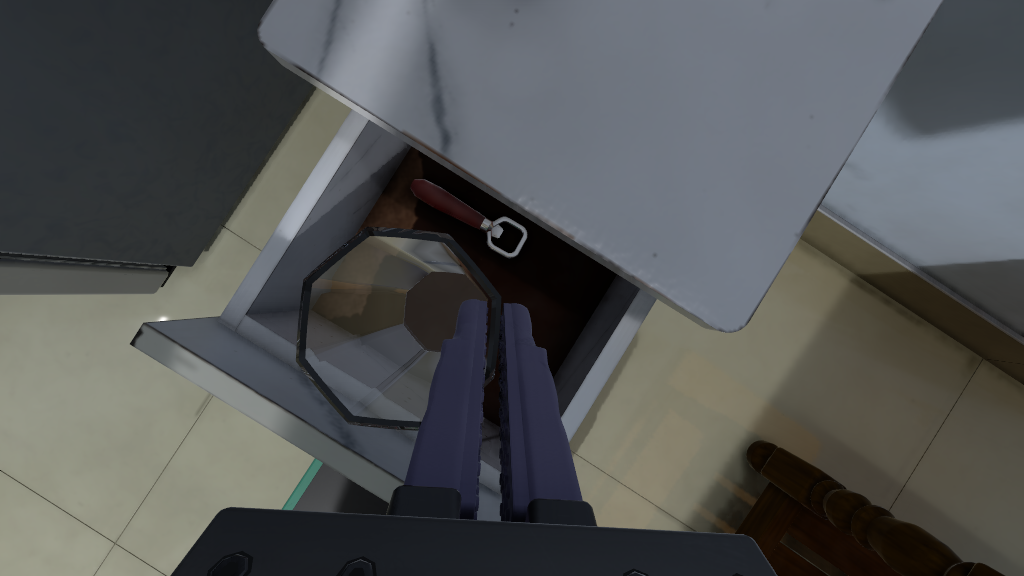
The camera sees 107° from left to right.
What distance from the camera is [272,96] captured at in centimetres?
67.0

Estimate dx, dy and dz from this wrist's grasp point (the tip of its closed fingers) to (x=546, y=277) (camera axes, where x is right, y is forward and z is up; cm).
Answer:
(4.8, 26.8, 2.6)

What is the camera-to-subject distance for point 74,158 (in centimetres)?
46.6

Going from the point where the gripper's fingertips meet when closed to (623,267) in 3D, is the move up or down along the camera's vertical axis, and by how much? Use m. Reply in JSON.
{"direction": "up", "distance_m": 0.027}

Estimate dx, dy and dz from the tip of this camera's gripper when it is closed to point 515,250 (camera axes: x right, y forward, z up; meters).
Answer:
(0.012, 0.260, 0.056)

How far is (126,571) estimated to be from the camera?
2.464 feet

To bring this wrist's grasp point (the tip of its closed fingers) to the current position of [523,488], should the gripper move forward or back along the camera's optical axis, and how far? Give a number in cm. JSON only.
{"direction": "back", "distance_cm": 9.2}

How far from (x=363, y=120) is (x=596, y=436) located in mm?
695

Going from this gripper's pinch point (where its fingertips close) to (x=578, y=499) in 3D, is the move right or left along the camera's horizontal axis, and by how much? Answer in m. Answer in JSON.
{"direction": "right", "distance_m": 0.021}

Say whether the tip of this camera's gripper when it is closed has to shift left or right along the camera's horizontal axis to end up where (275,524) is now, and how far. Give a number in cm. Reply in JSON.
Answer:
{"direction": "left", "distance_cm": 2.4}

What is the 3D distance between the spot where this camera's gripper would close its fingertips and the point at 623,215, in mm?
129

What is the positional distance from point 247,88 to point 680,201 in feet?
2.324

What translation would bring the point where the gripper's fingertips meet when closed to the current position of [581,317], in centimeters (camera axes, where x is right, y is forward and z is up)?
(8.8, 26.8, -2.0)

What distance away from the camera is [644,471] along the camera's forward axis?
770 millimetres

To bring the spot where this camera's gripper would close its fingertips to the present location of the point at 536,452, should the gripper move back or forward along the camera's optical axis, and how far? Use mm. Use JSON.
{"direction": "back", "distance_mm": 83}

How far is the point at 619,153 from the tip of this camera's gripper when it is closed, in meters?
0.151

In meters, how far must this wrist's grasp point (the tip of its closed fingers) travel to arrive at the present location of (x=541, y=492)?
0.098

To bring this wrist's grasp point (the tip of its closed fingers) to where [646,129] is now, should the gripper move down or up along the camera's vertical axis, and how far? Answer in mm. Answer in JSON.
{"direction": "up", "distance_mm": 117}

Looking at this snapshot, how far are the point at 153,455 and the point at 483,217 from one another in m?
0.862

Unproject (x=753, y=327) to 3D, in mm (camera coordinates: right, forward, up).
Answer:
(494, 777, -81)
